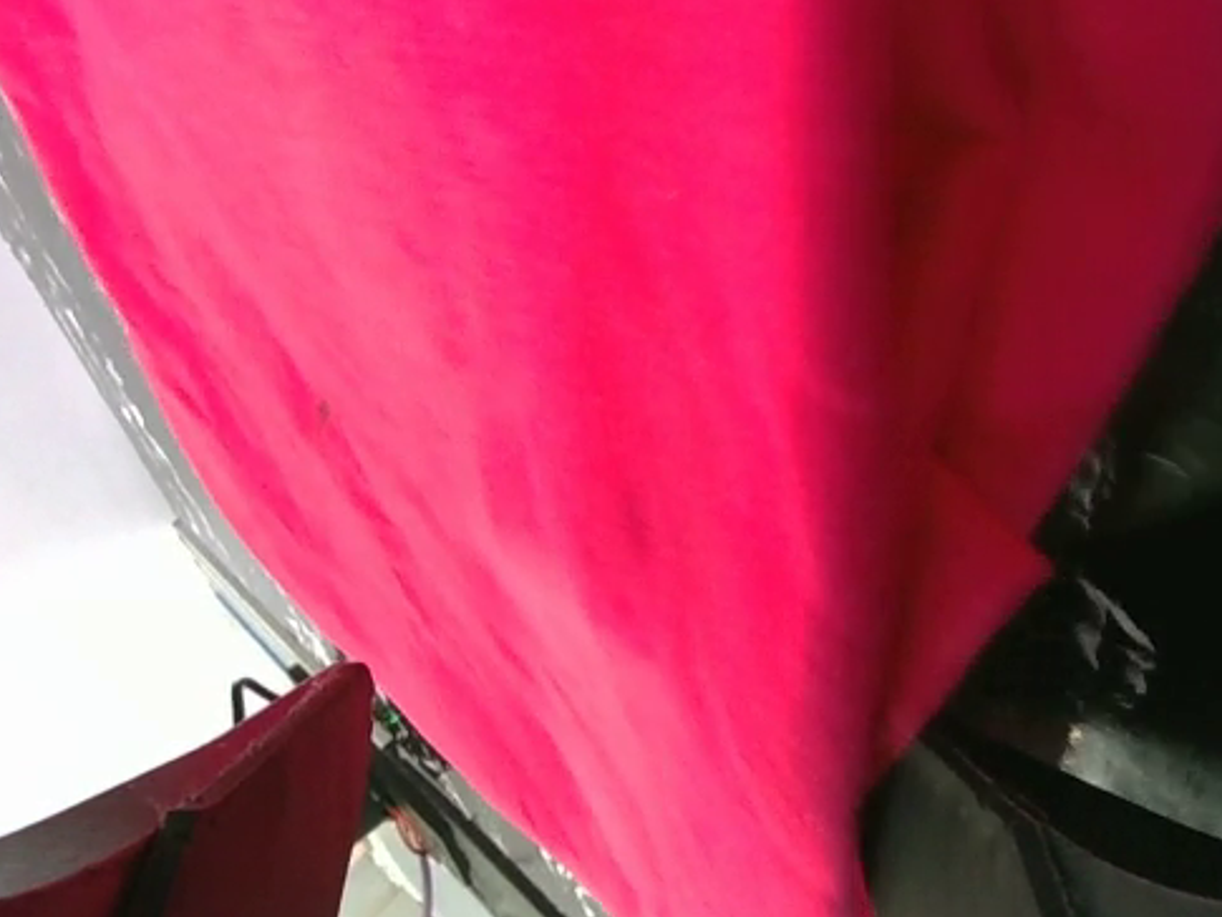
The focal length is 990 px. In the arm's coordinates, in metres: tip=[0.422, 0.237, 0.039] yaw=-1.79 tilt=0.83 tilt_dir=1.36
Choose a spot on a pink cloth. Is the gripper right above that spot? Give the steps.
Pink cloth: pixel (638, 318)
Where the gripper would land: (609, 671)
Gap right in the picture ≈ 0.003 m
Gap up in the picture ≈ 0.066 m
Picture right, in the arm's axes = (cos(yaw), sin(yaw)) = (cos(-1.79), sin(-1.79)) = (-0.217, -0.976)
Picture up, in the arm's axes = (-sin(yaw), cos(yaw)) = (0.976, -0.217)
Move = gap right × picture right + gap up × picture up = 0.003 × (-0.217, -0.976) + 0.066 × (0.976, -0.217) = (0.064, -0.017) m
New position = tip + move = (0.422, 0.237) + (0.064, -0.017) = (0.486, 0.220) m
Distance to move = √(0.064² + (-0.017)²) = 0.066 m
Lined up (within 0.02 m)? 0.066 ≥ 0.02, so no
